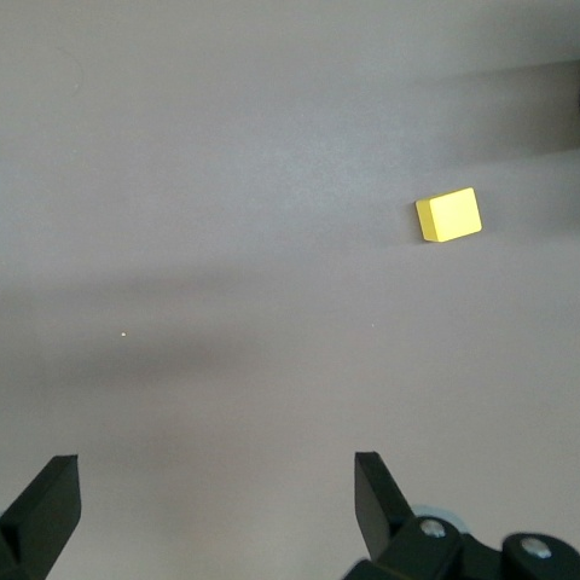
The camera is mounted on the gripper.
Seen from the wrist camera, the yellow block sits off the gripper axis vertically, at 0.104 metres up.
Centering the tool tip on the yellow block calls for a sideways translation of 0.238 metres to the right.
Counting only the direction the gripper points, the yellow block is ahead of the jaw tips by 0.363 metres.
